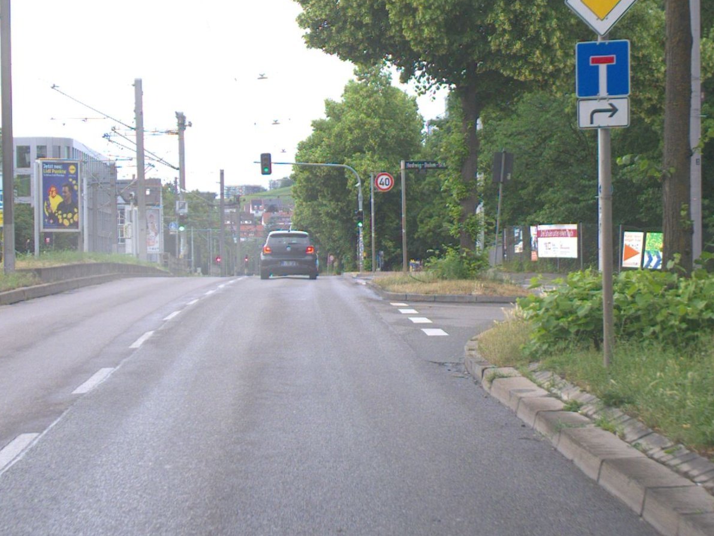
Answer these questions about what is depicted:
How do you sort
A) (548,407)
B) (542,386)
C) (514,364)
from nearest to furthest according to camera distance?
1. (548,407)
2. (542,386)
3. (514,364)

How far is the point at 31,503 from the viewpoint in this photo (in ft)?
33.7

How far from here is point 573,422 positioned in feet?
44.5

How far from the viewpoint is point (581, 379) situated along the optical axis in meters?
15.8

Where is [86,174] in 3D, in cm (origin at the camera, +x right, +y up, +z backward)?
(-707, 243, -5351)

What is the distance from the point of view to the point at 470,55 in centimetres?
3878

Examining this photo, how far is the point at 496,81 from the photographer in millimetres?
38943

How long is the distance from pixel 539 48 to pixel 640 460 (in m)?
26.0

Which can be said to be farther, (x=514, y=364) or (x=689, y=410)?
(x=514, y=364)

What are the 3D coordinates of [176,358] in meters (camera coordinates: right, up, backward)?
(-1.80, -0.90, -20.49)

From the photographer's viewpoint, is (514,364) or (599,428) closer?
(599,428)

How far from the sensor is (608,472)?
37.4 feet

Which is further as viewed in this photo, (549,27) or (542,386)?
(549,27)

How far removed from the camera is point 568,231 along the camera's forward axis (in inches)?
2548

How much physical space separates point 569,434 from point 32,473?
3.46 meters

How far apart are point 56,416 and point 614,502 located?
538 centimetres

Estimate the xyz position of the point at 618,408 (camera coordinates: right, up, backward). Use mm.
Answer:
(1673, -892, -13259)

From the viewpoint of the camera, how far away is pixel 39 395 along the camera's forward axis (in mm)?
16654

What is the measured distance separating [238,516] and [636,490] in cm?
209

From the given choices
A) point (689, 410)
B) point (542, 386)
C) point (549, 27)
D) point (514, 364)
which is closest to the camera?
point (689, 410)

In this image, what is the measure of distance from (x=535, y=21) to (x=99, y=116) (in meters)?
42.9

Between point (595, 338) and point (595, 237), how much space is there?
148ft

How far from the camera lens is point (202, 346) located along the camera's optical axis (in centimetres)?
2291
